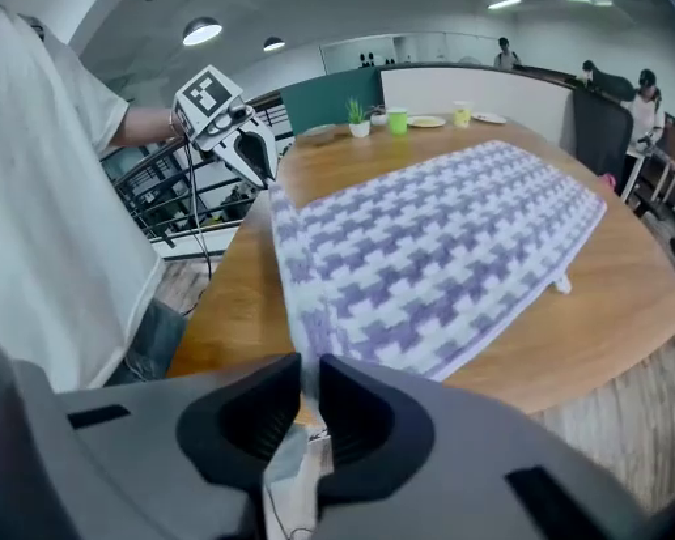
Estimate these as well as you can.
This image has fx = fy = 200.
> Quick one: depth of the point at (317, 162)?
516 mm
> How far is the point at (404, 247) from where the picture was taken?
268 mm
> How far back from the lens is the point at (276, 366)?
88 mm
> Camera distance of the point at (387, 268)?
251 mm
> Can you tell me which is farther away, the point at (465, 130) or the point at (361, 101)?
The point at (361, 101)
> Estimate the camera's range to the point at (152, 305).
240 mm
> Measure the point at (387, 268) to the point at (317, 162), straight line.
422 mm
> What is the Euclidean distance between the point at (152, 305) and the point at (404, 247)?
407 mm
